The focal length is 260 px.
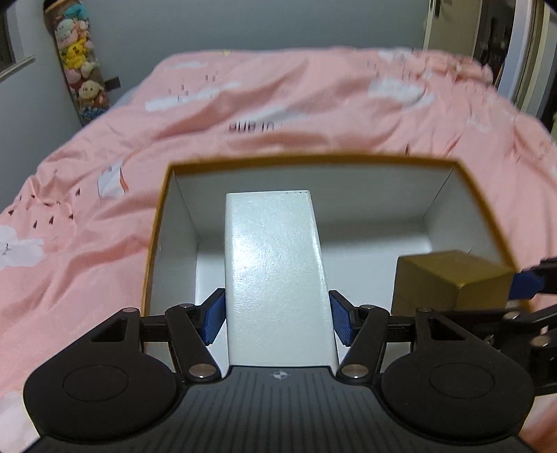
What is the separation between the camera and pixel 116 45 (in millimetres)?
1175

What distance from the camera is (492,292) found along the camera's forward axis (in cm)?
10.0

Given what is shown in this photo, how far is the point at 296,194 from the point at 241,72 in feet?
1.720

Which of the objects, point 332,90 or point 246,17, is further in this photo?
point 246,17

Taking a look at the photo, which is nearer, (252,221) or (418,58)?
(252,221)

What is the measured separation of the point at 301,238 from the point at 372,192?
0.152 metres

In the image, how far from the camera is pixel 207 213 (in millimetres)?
266

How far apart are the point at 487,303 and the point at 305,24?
1.910 m

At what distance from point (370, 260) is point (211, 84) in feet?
1.872

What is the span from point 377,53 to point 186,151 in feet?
3.223

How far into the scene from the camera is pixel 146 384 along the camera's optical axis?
0.163ft

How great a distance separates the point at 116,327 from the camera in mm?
76

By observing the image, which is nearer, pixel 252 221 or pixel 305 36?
pixel 252 221

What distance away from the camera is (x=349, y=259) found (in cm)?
29.1

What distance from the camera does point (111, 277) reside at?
202mm

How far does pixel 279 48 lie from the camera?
1.468m

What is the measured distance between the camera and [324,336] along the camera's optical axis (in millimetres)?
121

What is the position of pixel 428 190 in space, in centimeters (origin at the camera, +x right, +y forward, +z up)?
(17.6, 27.0, 5.0)

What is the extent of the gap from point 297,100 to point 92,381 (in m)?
0.513

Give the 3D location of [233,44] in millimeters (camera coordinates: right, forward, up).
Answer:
(-314, 1404, 1275)

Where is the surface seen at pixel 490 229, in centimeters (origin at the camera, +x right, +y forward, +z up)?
(20.2, 18.9, 0.3)

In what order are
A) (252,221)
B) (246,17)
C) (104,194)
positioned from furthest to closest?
(246,17) → (104,194) → (252,221)

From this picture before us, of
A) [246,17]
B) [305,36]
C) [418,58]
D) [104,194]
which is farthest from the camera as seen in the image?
[305,36]
